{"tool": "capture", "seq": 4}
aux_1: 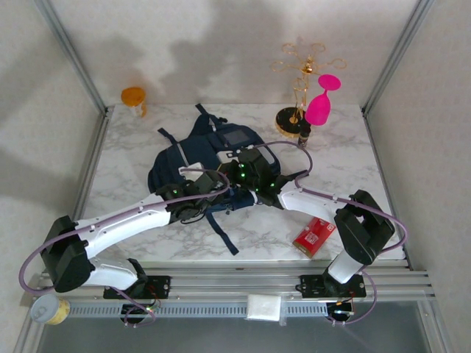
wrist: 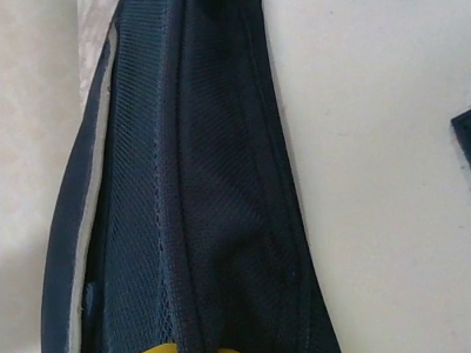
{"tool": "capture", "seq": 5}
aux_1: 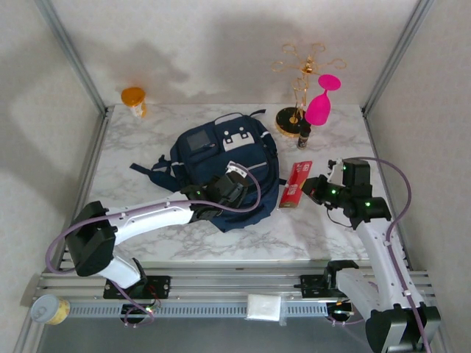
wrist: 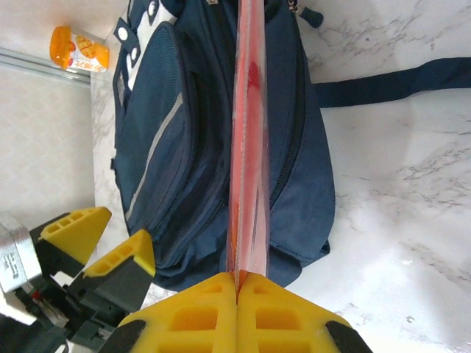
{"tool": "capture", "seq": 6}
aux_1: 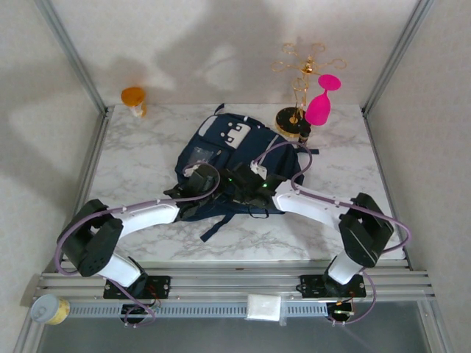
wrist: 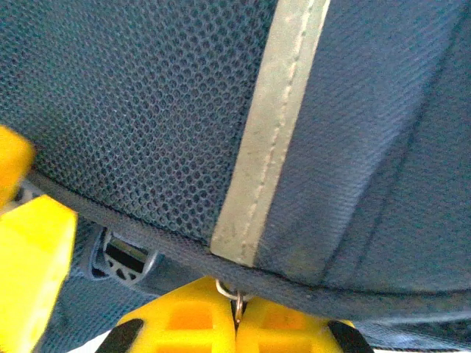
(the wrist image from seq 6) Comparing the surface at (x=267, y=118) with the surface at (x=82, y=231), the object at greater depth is the surface at (x=82, y=231).
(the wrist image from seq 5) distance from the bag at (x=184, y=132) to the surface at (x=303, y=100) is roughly 4.0 inches
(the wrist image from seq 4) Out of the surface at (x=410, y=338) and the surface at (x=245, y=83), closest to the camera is the surface at (x=410, y=338).
